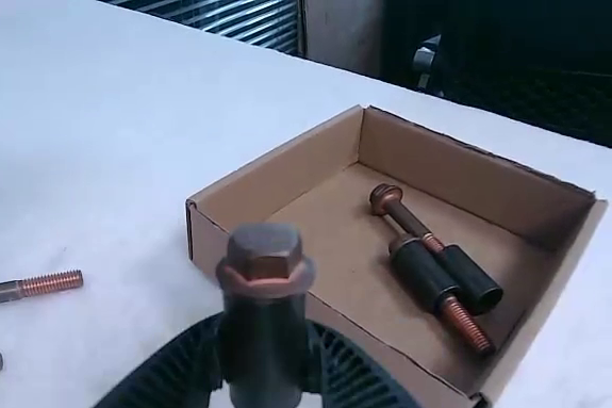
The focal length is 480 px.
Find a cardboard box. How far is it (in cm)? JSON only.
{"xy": [523, 223], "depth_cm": 28.1}
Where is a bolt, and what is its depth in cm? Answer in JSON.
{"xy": [14, 290], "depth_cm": 23.5}
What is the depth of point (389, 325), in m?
0.24
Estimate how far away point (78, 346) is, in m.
0.22
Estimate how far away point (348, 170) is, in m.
0.33
